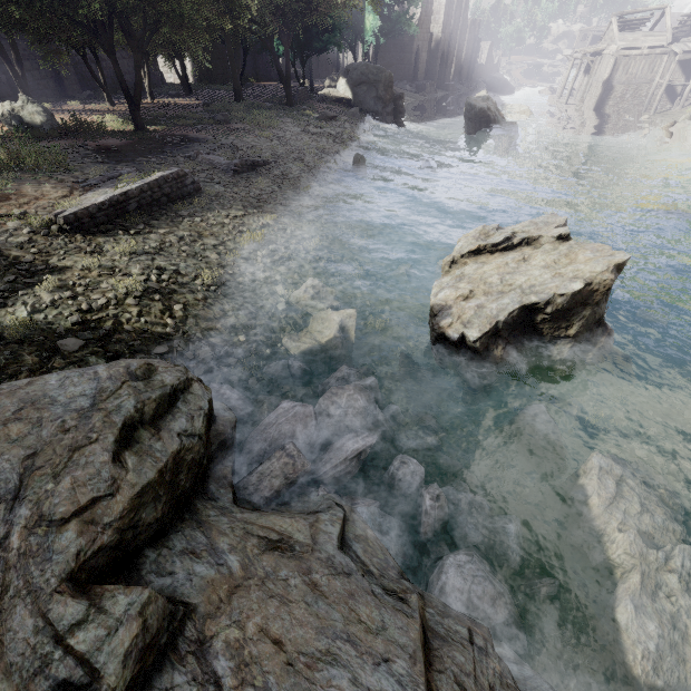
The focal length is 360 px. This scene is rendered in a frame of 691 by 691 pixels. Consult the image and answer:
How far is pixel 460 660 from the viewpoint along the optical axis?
2609mm

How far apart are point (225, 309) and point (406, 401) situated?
374cm

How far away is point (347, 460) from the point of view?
4.52 metres

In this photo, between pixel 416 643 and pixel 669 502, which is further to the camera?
pixel 669 502

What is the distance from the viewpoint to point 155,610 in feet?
7.38

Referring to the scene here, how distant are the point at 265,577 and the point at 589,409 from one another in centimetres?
626

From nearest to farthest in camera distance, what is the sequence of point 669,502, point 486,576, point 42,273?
point 486,576
point 669,502
point 42,273

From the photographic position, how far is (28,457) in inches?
114

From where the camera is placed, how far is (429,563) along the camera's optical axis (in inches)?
155

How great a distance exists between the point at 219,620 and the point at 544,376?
20.6 feet

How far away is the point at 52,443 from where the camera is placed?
298 cm

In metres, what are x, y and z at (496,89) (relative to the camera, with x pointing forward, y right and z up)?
(63.45, 27.05, 45.75)

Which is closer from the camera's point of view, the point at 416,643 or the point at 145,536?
the point at 416,643

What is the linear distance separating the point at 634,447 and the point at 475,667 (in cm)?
506

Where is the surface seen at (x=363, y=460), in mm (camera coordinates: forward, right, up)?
(4988, 261, -1612)

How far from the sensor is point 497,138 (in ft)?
80.5

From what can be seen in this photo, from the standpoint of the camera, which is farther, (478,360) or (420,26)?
(420,26)

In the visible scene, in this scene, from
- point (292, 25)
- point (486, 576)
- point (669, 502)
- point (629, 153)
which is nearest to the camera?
point (486, 576)

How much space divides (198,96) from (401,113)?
16.7 meters

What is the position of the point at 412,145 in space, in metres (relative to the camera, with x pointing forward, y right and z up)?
(22.88, 4.36, 12.88)

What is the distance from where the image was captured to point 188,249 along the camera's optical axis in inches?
309

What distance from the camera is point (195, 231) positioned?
338 inches

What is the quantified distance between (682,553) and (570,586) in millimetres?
1352
